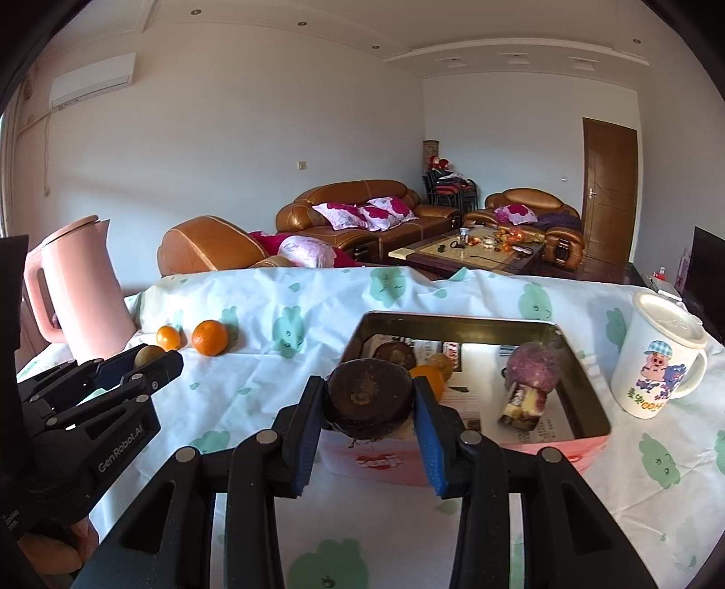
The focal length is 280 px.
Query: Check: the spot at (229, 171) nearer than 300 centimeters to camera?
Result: Yes
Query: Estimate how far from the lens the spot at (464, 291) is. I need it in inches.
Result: Approximately 11.3 inches
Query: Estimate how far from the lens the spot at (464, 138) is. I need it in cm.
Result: Approximately 359.7 centimeters
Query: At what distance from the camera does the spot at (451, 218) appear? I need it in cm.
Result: Approximately 332.7 centimeters
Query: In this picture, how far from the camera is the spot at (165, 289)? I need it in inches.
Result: Approximately 14.0 inches
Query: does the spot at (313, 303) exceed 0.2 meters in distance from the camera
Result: Yes
